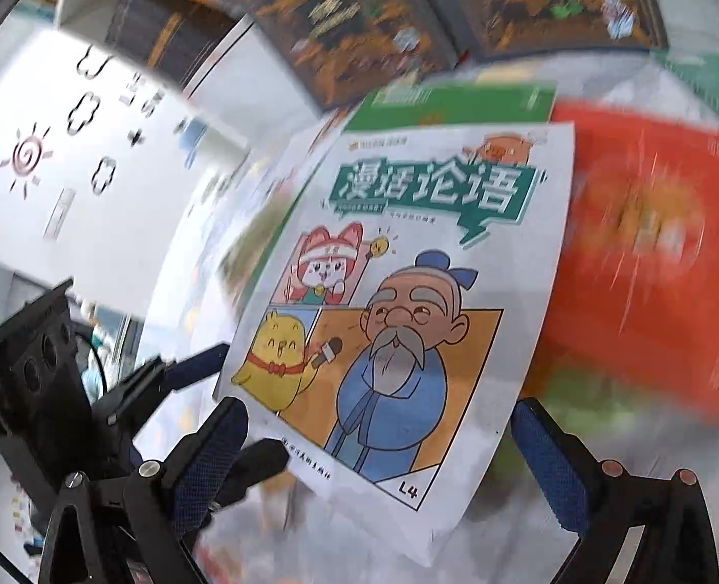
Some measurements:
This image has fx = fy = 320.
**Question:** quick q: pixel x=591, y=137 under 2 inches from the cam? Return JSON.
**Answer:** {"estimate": false}

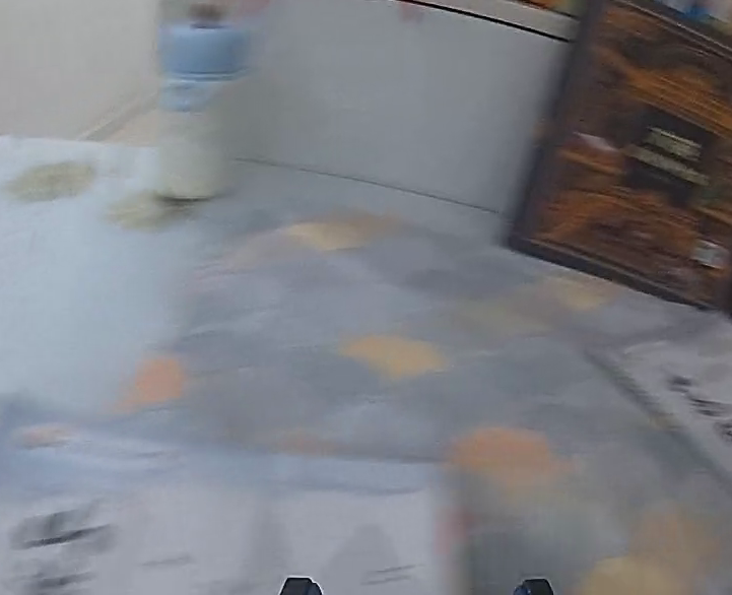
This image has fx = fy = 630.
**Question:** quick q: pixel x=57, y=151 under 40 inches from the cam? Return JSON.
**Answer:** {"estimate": true}

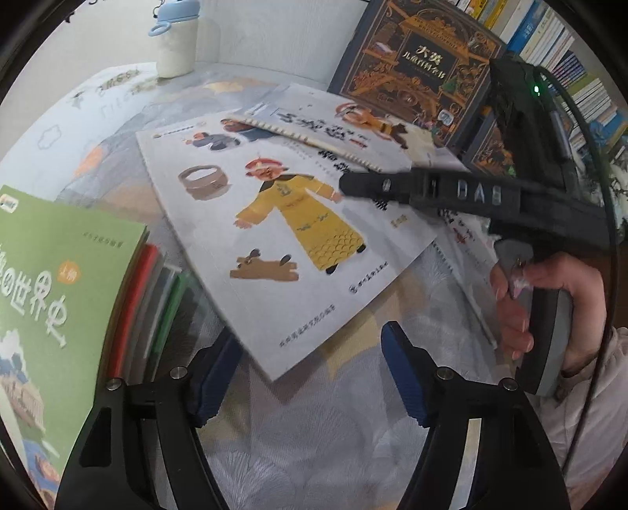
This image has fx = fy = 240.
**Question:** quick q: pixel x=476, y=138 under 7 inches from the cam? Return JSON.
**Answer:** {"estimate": false}

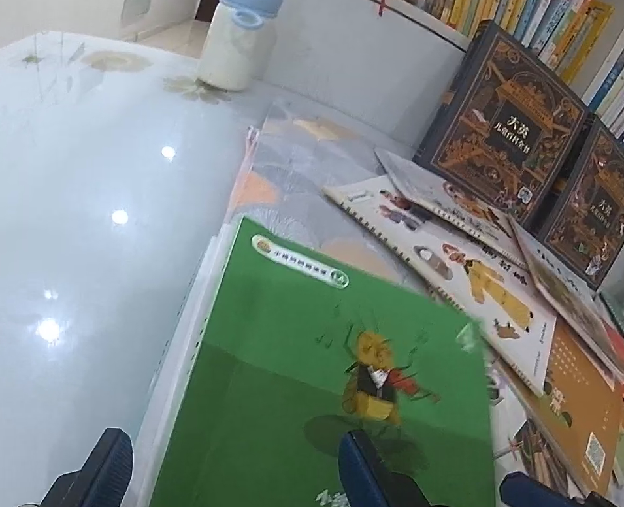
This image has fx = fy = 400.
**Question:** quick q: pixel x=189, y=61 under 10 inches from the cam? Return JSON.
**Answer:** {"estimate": false}

